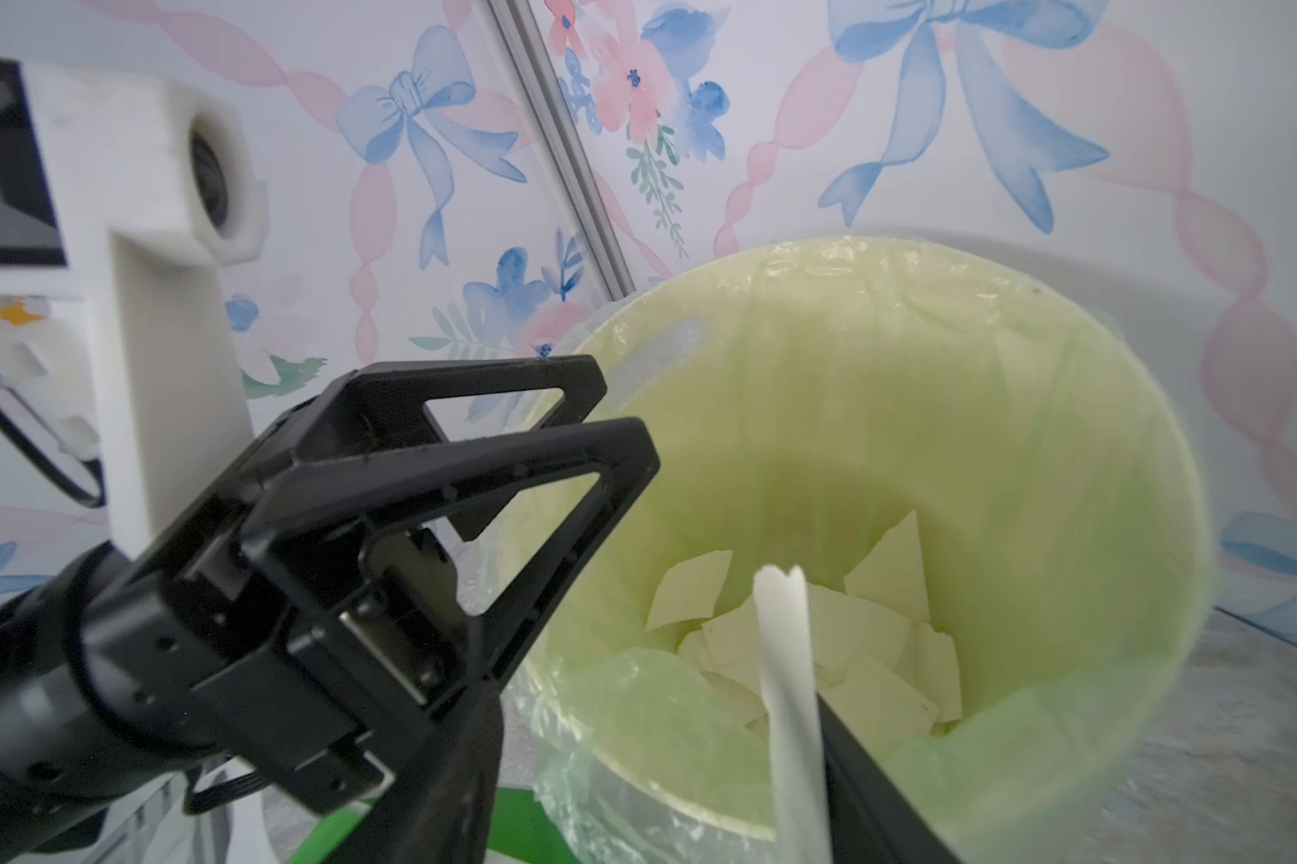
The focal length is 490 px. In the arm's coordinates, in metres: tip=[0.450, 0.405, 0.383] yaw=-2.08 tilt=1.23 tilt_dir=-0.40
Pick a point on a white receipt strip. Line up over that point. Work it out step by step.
White receipt strip: at (789, 673)
Spot straight below the gripper: (721, 777)
Offset right in the picture ≈ 0.026 m
Offset up in the picture ≈ 0.002 m
Picture right, in the arm's axes = (cos(yaw), sin(yaw)) = (cos(-2.08), sin(-2.08)) = (-0.487, -0.873)
Picture up, in the arm's axes = (-sin(yaw), cos(yaw)) = (0.873, -0.487)
Move = offset right · picture right + offset up · picture up = 0.026 · (-0.487, -0.873) + 0.002 · (0.873, -0.487) = (-0.011, -0.024) m
Goal = tip + move = (0.450, 0.405) + (-0.011, -0.024) = (0.439, 0.381) m
Length of the move = √((-0.011)² + (-0.024)²) = 0.026 m
Already lined up (within 0.02 m)? 0.026 ≥ 0.02, so no
